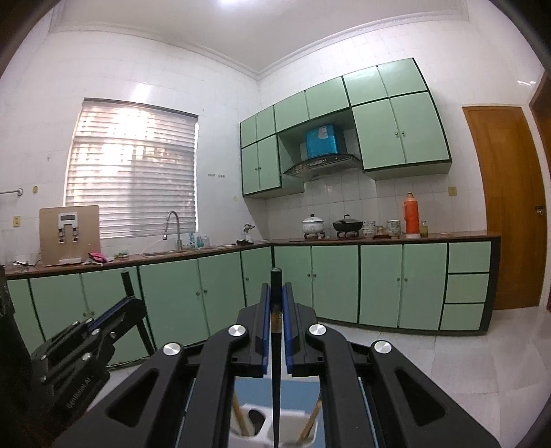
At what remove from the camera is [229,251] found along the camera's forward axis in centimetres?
184.0

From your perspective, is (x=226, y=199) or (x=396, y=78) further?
(x=226, y=199)

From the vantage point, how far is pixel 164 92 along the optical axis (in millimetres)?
1817

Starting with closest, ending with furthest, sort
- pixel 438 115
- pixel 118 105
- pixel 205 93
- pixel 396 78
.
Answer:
pixel 438 115, pixel 396 78, pixel 118 105, pixel 205 93

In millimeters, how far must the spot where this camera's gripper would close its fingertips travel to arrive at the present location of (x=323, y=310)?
1951

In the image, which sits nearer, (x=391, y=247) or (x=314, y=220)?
(x=391, y=247)

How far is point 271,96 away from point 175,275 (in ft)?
9.650

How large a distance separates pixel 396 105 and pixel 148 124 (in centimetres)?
241.4

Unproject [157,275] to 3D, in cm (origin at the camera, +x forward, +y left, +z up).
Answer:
(133.1, 84.2, -29.1)

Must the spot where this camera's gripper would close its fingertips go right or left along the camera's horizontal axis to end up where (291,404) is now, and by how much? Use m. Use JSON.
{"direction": "right", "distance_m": 0.038}

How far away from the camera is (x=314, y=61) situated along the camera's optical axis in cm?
224.9

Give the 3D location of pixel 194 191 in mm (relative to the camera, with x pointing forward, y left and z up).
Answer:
(2167, 887, 474)

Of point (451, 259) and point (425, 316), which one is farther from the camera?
point (425, 316)

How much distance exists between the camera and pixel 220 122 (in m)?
2.430

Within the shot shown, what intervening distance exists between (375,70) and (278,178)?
5.182 ft

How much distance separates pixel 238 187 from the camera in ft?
8.669

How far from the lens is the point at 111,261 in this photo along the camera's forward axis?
3.816ft

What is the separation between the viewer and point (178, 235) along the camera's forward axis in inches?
73.68

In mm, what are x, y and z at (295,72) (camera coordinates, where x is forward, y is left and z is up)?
(2491, -297, 2453)

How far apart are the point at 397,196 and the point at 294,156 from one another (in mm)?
1309

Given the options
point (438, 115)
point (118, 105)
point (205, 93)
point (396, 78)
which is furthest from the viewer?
point (205, 93)

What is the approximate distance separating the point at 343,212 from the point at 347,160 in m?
0.678

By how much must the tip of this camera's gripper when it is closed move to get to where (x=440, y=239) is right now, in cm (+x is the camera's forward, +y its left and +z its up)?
(105.6, -118.2, 0.7)

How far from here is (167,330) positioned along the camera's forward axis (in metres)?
1.333

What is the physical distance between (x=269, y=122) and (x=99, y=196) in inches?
79.63

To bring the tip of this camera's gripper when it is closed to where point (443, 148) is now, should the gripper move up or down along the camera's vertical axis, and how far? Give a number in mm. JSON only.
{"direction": "up", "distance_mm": 712}

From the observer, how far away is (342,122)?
1949 millimetres
